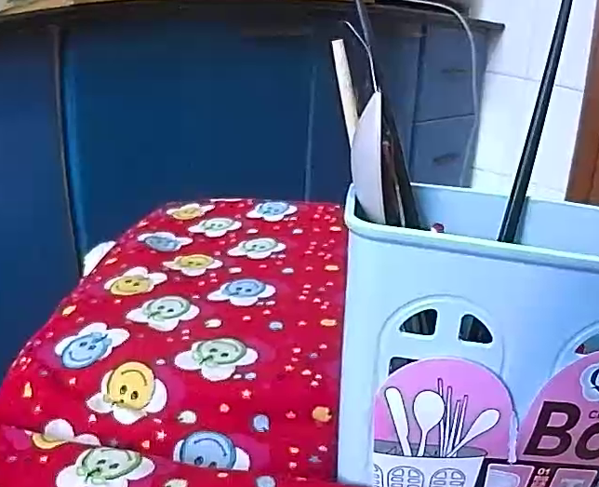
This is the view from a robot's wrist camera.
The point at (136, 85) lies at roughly 70.8 cm from the camera.
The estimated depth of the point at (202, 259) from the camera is 41.4 cm.
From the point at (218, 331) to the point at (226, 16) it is 60.7 cm.
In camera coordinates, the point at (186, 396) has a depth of 27.2 cm.
